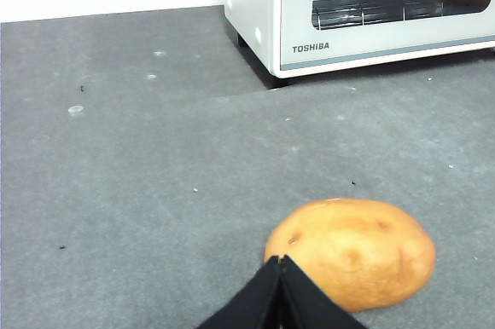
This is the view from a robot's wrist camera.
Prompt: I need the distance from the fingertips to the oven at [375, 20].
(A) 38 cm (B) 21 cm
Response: A

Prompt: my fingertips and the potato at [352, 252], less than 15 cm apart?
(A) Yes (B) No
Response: A

